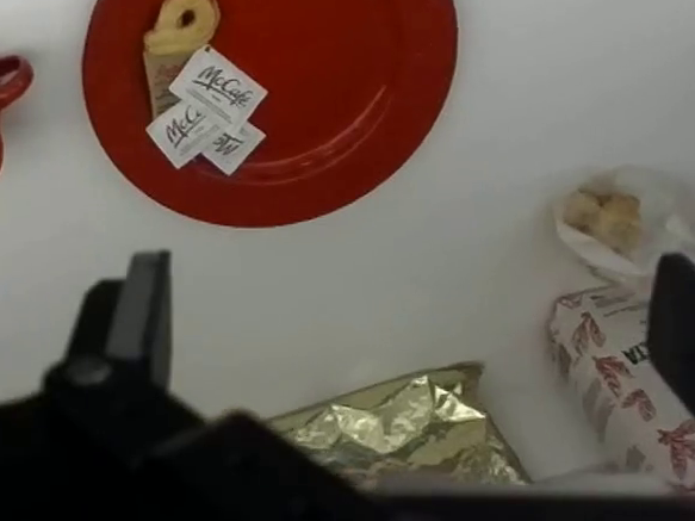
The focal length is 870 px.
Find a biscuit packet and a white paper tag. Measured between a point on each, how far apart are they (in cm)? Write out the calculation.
Biscuit packet: at (635, 215), depth ~ 64.3 cm
White paper tag: at (211, 84), depth ~ 58.9 cm
Gap across the image ~ 32.2 cm
Depth gap = 64.3 - 58.9 = 5.4 cm
Straight-line distance = sqrt(gap across the image**2 + depth gap**2) = sqrt(32.2**2 + 5.4**2) = 32.6 cm
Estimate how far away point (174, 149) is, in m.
0.61
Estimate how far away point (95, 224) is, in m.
0.67
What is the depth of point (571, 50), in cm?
62.8
